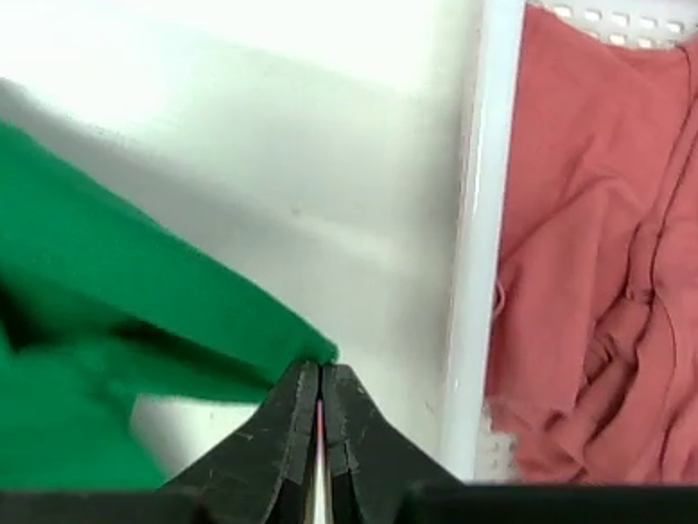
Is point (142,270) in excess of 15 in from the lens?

nope

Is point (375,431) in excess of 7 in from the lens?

nope

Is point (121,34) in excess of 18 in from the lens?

nope

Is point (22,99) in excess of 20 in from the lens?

nope

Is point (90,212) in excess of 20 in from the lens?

nope

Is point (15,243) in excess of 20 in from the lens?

nope

